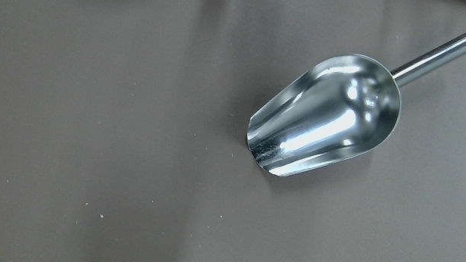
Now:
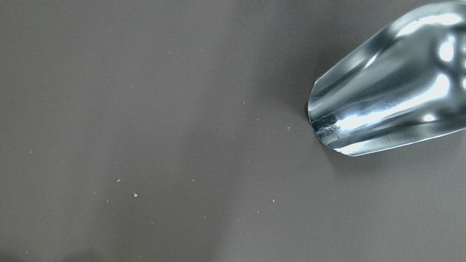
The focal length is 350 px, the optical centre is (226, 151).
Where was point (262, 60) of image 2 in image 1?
[209, 99]
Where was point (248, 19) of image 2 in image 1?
[197, 67]
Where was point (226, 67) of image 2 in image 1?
[179, 105]
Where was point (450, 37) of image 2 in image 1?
[353, 82]
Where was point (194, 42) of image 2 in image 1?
[152, 86]
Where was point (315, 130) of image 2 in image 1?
[254, 156]
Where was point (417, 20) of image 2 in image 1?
[328, 68]
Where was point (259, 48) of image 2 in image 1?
[207, 90]
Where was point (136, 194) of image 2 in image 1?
[102, 216]
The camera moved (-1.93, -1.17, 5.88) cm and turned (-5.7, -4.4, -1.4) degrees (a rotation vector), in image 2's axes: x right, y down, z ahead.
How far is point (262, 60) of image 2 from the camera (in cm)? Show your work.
Match in image 1: (209, 99)
Lens distortion: small
Without the rotation = (209, 99) rotated by (5.7, 4.4, 1.4) degrees = (238, 63)
Shift in x = 238 - 262 = -24 px
Pixels from centre = 238 - 226 = 12 px
Depth = (focal length * move right - pixels from centre * move ahead) / shift = (350 * (-1.93) - 12 * 5.88) / (-24) = (-675.5 - 70.56) / (-24) = -746.06 / (-24) = 31.1 cm
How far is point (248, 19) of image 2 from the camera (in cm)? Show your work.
Match in image 1: (197, 67)
Lens distortion: small
Without the rotation = (197, 67) rotated by (5.7, 4.4, 1.4) degrees = (226, 29)
Shift in x = 226 - 248 = -22 px
Pixels from centre = 226 - 226 = 0 px
Depth = (focal length * move right - pixels from centre * move ahead) / shift = (350 * (-1.93) - 0 * 5.88) / (-22) = (-675.5 - 0) / (-22) = -675.5 / (-22) = 30.7 cm
